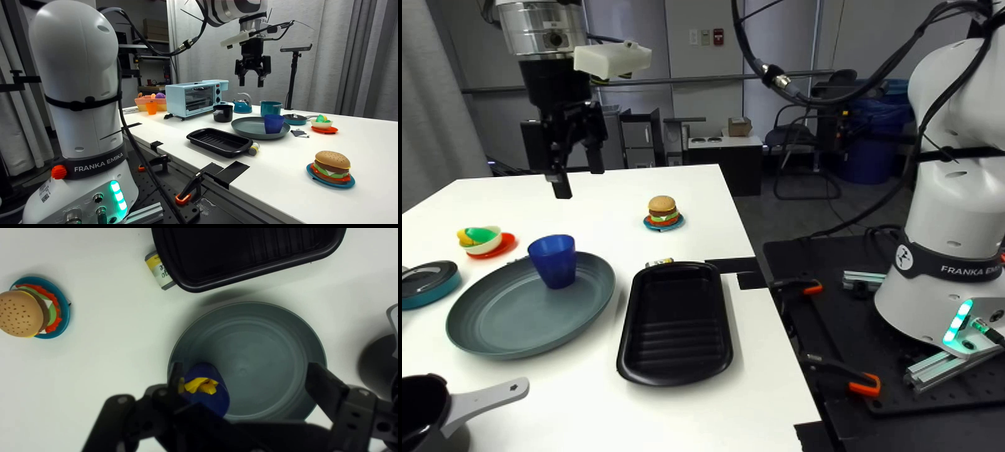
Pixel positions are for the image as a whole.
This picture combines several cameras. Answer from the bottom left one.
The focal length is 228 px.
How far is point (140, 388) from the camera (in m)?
0.409
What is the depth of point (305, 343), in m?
0.353
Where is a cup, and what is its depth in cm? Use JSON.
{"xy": [207, 370], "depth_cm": 34.4}
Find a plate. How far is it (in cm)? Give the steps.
Location: (258, 352)
Edges: (199, 317), (314, 407)
Apparent size = sqrt((314 - 199)**2 + (407 - 317)**2) = 146 px
Real size ~ 23.7 cm
Distance = focal length * real size / apparent size = 228 * 23.7 / 146 = 37.0 cm
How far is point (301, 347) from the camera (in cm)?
36.2
